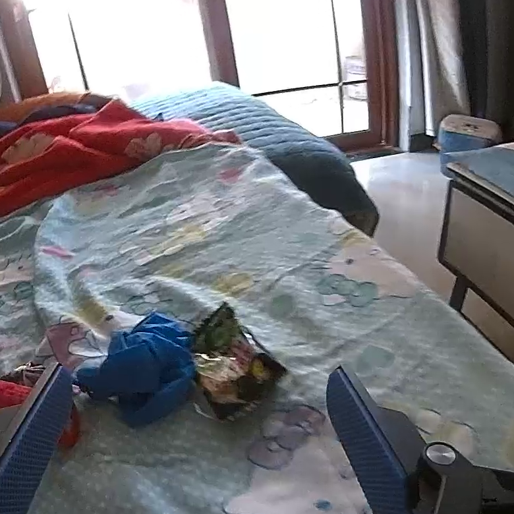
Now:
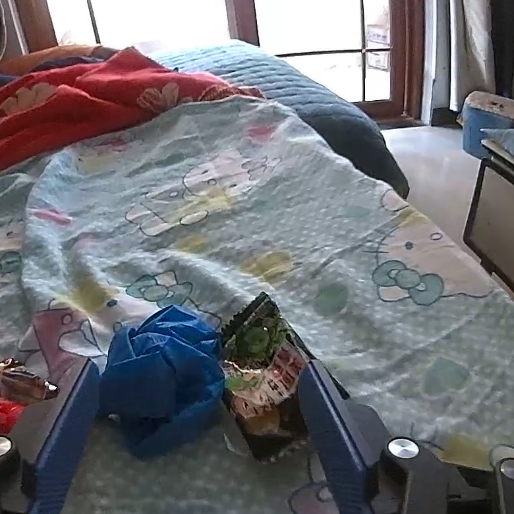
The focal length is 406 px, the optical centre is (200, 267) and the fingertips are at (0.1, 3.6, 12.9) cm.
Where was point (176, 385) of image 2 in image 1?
[158, 368]
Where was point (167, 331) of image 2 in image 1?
[151, 330]
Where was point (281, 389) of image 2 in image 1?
[237, 369]
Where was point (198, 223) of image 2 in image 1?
[177, 254]
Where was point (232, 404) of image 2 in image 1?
[200, 381]
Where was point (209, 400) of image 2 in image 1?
[183, 378]
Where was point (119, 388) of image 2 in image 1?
[116, 371]
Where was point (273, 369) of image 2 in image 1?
[231, 356]
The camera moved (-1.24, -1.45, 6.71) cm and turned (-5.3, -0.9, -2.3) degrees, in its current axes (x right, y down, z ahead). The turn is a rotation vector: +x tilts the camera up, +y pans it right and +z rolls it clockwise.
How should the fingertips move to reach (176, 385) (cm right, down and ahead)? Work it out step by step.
In image 1: (158, 368)
Lens distortion: small
Without the rotation = (158, 368) rotated by (5.3, 0.9, 2.3) degrees = (162, 327)
Shift in y = 327 - 385 = -58 px
Pixels from centre = 327 - 267 = 60 px
Depth = (focal length · move down - pixels from centre · move ahead) / shift = (406 · (-1.45) - 60 · 6.71) / (-58) = (-588.7 - 402.6) / (-58) = -991.3 / (-58) = 17.1 cm
Right of the camera ≈ -1.1 cm
Down from the camera ≈ 5.1 cm
From the fingertips = (right, down, depth) - fingertips = (-1.1, 5.1, 17.1) - (0.1, 3.6, 12.9) = (-1.2, 1.5, 4.2) cm
If I closed now, would that point be between the fingertips? no
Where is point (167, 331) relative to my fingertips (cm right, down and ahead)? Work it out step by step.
In image 1: (151, 330)
Lens distortion: small
Without the rotation = (151, 330) rotated by (5.3, 0.9, 2.3) degrees = (156, 290)
Shift in y = 290 - 331 = -41 px
Pixels from centre = 290 - 267 = 23 px
Depth = (focal length · move down - pixels from centre · move ahead) / shift = (406 · (-1.45) - 23 · 6.71) / (-41) = (-588.7 - 154.33) / (-41) = -743.03 / (-41) = 18.1 cm
Right of the camera = (x - centre x) · depth / focal length = (167 - 200) · 18.1 / 406 = -1.5 cm
Down from the camera = (y - centre y) · depth / focal length = (331 - 267) · 18.1 / 406 = 2.9 cm
From the fingertips = (right, down, depth) - fingertips = (-1.5, 2.9, 18.1) - (0.1, 3.6, 12.9) = (-1.6, -0.7, 5.2) cm
If I closed now, would that point be between the fingertips? no
